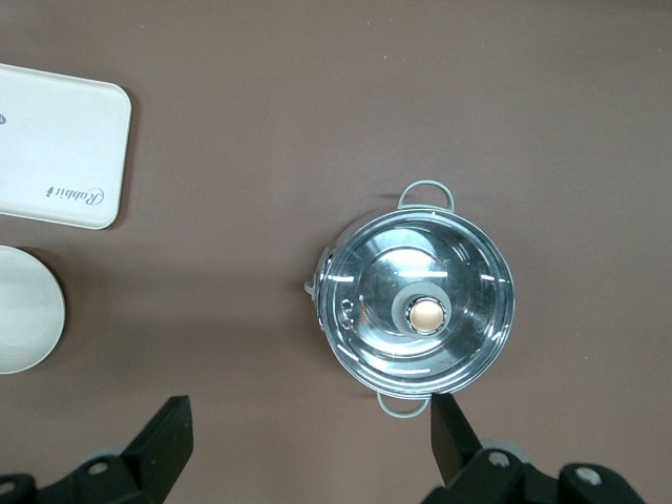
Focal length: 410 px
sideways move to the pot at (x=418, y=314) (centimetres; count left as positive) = -10.3
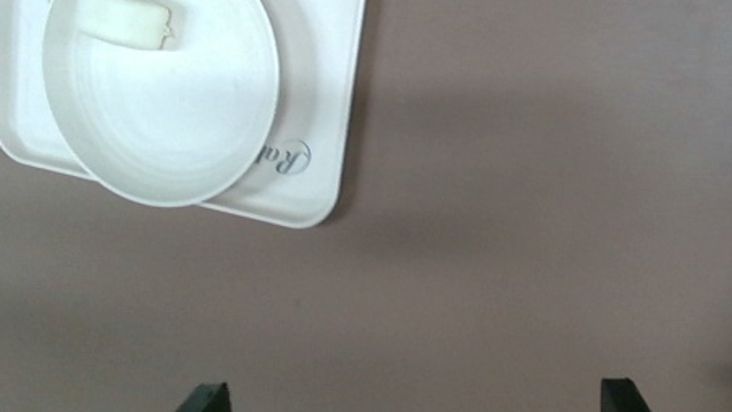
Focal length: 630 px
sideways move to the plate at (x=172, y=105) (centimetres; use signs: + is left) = 20.6
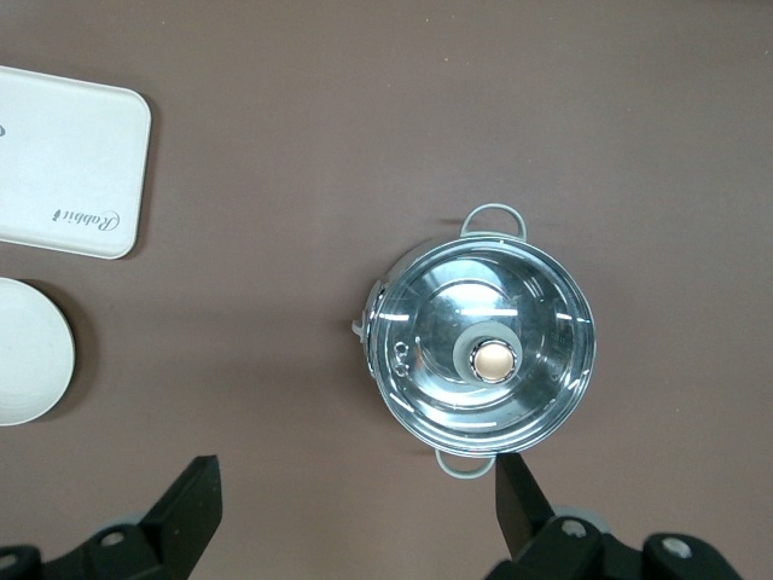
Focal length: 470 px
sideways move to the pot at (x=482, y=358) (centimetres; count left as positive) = -10.3
